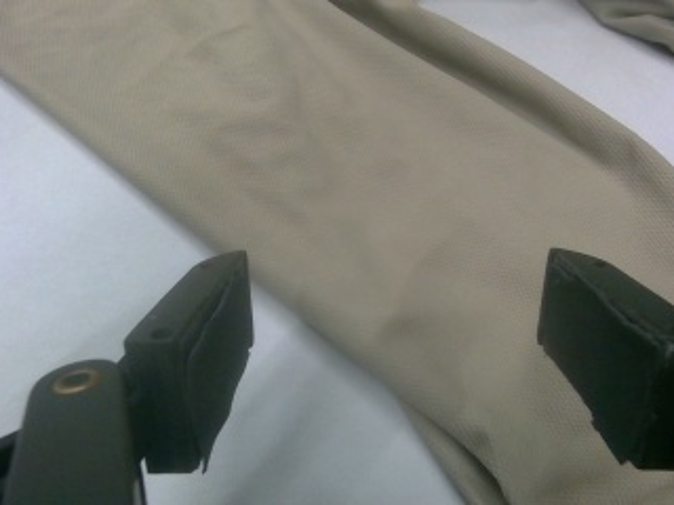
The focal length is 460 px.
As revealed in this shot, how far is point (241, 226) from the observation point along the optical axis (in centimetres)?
14.7

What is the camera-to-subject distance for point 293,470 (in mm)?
113

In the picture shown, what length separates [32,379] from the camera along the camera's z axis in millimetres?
120

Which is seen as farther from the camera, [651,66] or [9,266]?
[651,66]

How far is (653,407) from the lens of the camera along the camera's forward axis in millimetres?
64

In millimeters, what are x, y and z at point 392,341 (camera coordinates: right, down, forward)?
(16, 25, 129)

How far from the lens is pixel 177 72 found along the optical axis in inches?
7.09

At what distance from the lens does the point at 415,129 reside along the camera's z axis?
173 mm

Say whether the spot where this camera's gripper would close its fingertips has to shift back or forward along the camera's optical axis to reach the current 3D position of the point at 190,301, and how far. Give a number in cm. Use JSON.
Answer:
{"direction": "back", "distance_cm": 3.6}

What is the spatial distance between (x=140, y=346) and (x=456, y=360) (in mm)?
89

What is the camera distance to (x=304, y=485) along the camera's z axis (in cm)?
11.1

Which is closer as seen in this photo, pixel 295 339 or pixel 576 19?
pixel 295 339

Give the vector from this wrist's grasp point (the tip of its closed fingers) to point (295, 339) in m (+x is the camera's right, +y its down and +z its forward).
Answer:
(-0.025, 0.017, 0.016)

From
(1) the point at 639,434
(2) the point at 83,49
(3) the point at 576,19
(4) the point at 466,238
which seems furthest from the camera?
(3) the point at 576,19

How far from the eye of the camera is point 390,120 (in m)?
0.174

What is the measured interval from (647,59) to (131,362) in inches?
9.64

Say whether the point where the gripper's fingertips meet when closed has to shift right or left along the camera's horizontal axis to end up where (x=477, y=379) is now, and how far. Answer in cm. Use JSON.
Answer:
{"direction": "right", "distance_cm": 2.6}

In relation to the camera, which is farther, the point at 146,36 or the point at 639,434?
the point at 146,36

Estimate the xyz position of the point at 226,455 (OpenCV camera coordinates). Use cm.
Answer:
(-2.7, 5.0, 11.4)

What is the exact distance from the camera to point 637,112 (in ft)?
0.612

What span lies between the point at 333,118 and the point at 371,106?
1.7 cm

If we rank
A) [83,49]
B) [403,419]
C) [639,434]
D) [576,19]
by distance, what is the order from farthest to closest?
[576,19] > [83,49] > [403,419] > [639,434]

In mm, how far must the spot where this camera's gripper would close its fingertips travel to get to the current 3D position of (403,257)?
33

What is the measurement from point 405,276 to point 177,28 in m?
0.143

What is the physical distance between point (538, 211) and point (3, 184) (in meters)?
0.178

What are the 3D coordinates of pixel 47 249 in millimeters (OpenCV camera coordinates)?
(-87, -1, 139)

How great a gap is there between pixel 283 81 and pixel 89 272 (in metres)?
0.101
